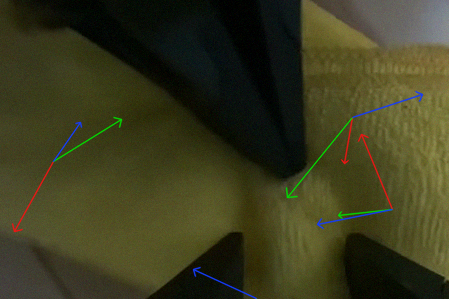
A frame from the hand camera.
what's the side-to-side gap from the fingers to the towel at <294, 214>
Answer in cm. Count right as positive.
-0.4

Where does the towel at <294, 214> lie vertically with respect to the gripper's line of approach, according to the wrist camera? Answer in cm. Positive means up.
0.9

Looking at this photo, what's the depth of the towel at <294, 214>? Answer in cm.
11.0

